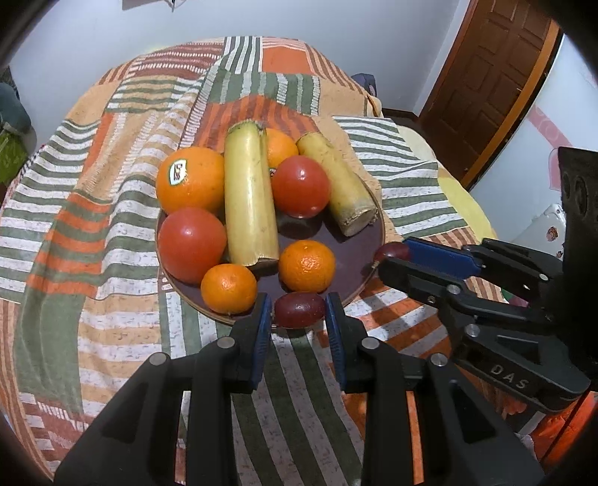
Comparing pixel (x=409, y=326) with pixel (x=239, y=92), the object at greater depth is pixel (x=239, y=92).
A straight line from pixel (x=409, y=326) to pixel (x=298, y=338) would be 8.8cm long.
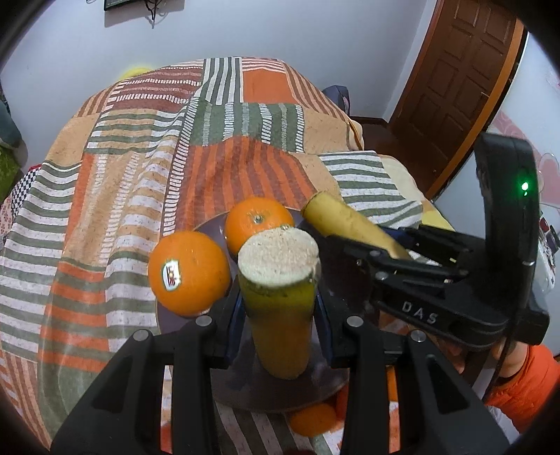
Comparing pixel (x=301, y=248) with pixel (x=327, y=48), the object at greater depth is pixel (x=327, y=48).
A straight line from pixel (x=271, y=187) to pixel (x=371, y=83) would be 181.0cm long.
